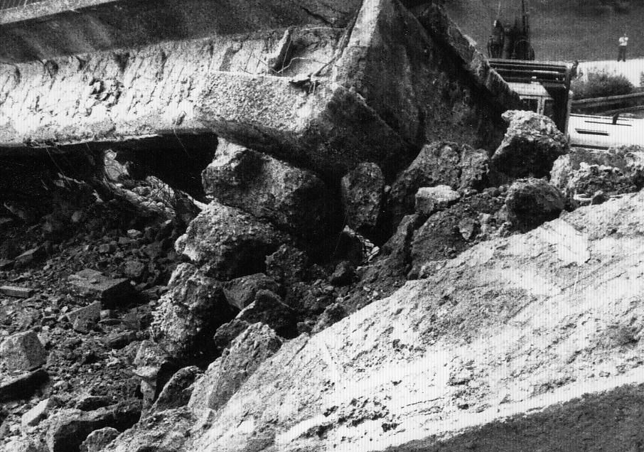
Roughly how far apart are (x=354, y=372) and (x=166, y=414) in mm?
1280

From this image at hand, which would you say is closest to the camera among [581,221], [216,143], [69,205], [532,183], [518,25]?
[581,221]

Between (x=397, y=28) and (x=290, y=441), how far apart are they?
109 inches

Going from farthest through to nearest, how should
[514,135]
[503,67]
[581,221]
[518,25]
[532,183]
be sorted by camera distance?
[518,25]
[503,67]
[514,135]
[532,183]
[581,221]

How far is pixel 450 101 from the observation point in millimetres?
4951

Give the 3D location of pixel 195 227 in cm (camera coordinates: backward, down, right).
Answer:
(-463, 1, -70)

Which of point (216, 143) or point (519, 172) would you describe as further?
point (216, 143)

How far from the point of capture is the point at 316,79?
4.52 m

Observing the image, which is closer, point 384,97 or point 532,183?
point 532,183

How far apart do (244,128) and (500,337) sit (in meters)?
2.55

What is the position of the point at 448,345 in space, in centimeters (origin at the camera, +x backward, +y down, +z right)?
(-255, 38, 40)

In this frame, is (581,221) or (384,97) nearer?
(581,221)

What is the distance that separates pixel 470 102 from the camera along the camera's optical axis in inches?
200

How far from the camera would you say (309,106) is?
4.43 metres

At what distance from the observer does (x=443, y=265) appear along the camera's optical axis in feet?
10.9

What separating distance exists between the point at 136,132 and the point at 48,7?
1.37 meters

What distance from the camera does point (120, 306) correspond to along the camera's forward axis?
600 cm

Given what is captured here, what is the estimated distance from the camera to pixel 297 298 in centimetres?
409

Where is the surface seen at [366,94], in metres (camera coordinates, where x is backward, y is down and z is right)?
(-4.48, -0.71, 0.25)

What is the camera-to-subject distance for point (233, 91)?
15.4 feet

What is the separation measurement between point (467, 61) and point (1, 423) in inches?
142

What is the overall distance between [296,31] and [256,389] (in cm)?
271

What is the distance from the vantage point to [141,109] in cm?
594
